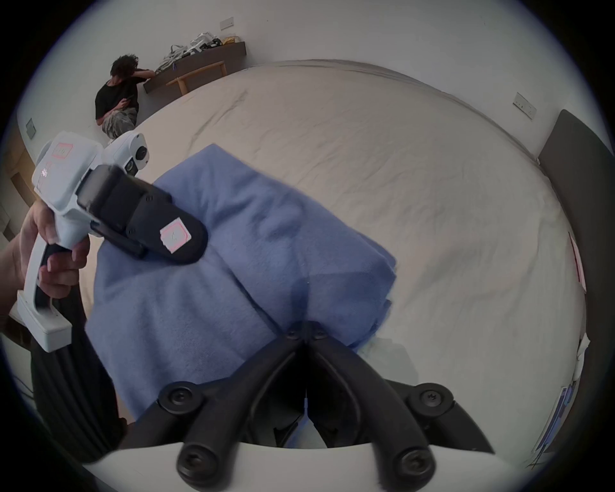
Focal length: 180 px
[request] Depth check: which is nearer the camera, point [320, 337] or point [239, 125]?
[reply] point [320, 337]
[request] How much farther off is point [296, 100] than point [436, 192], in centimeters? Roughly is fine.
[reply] 14 centimeters
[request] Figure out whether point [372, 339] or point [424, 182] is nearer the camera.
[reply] point [372, 339]
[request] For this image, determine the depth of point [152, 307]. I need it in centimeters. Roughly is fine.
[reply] 12 centimeters
